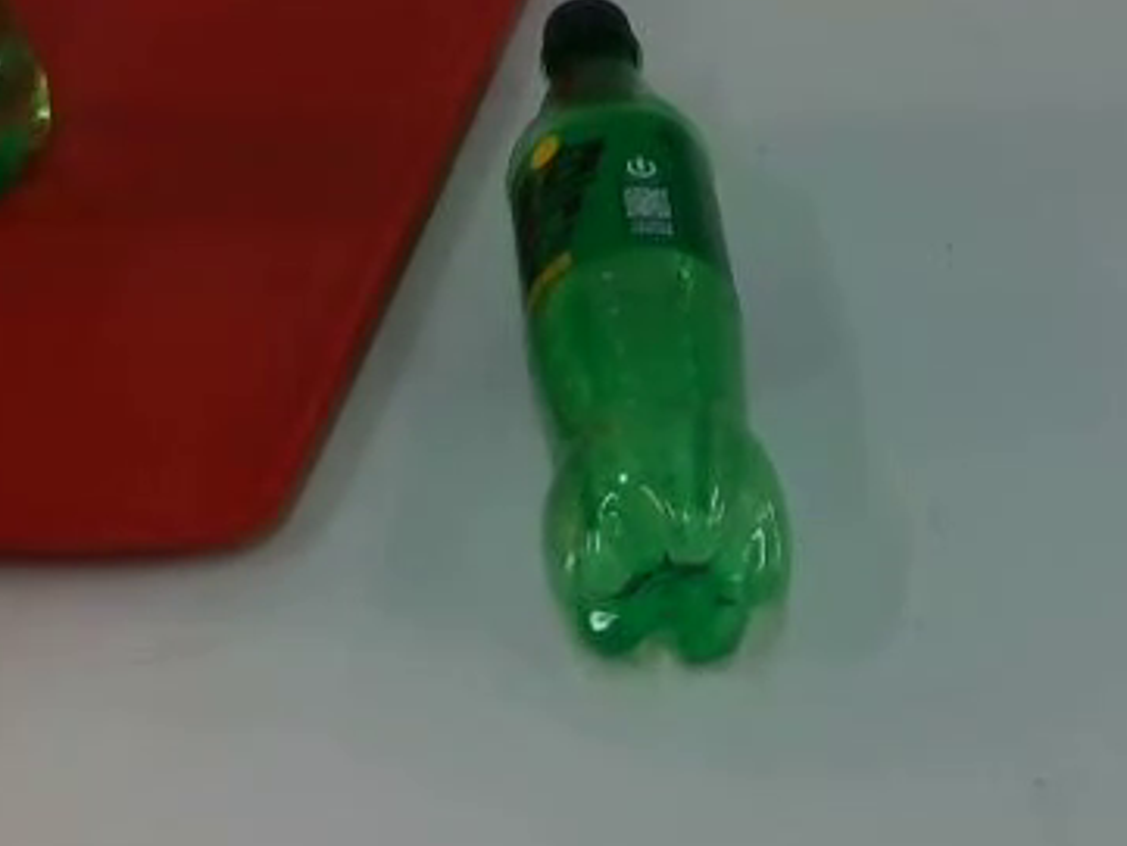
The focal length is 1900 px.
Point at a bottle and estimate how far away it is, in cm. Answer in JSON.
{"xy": [669, 532], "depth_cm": 45.7}
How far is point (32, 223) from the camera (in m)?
0.595
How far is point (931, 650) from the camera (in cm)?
48.8
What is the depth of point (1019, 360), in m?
0.557
